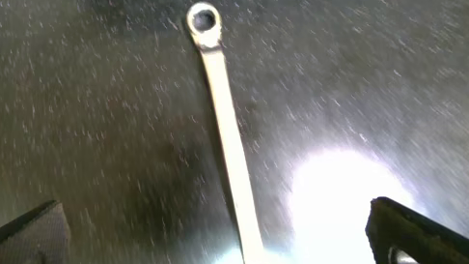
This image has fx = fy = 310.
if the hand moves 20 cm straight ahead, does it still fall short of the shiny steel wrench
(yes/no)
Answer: no
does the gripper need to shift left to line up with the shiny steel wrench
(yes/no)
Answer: yes
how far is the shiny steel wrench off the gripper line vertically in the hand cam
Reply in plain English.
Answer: For the arm to point straight at the shiny steel wrench, its up/down shift in the gripper's own frame is 3 cm up.
